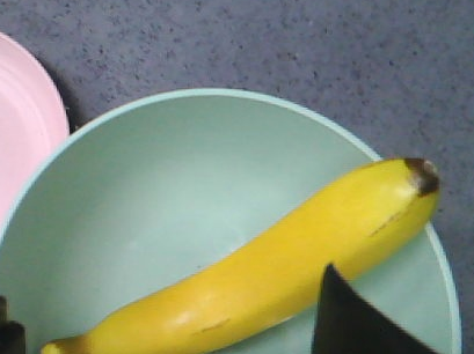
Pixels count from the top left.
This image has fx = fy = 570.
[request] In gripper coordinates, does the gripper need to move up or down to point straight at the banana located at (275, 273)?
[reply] Shift down.
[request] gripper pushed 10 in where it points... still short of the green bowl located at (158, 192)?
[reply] no
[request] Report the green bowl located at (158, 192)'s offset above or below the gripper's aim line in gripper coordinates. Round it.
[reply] Go 5 cm down.
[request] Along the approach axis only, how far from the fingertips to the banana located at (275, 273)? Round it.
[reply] 13 cm ahead.
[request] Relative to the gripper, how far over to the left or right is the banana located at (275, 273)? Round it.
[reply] 5 cm to the right, more or less.
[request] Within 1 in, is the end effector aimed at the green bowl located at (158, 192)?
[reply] no
